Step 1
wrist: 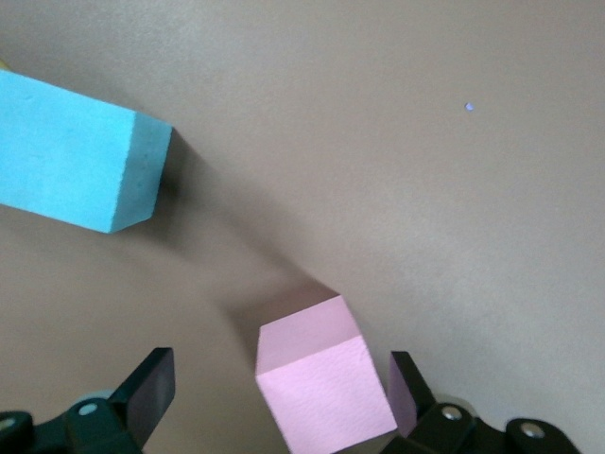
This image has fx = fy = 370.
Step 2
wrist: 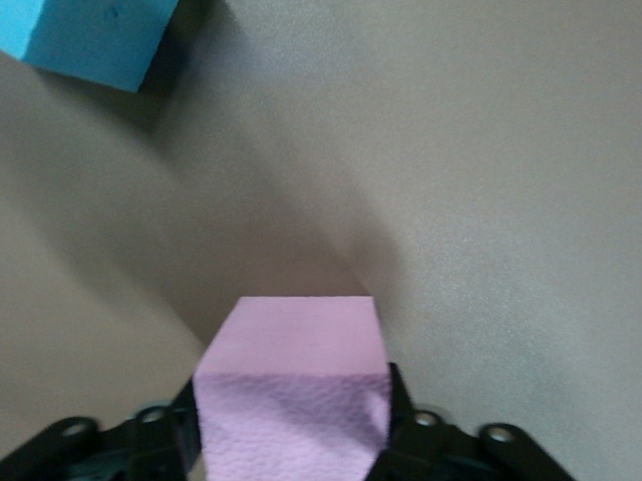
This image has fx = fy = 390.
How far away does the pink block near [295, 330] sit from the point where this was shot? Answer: about 14.4 cm
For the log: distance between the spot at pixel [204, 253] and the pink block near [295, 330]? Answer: about 5.8 cm
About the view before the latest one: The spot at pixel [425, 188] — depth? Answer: about 23.9 cm
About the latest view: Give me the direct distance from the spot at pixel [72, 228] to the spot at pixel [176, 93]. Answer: about 7.7 cm
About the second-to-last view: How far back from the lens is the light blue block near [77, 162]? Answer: about 16.7 cm
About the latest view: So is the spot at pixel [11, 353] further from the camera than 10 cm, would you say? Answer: yes
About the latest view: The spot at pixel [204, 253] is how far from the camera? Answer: about 17.2 cm
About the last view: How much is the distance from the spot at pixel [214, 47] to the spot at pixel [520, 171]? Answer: about 13.2 cm
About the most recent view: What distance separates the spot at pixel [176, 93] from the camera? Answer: about 15.6 cm
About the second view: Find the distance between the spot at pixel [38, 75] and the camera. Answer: about 15.7 cm
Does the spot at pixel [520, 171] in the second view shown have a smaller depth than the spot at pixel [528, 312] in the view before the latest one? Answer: yes
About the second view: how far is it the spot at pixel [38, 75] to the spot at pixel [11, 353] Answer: about 13.2 cm
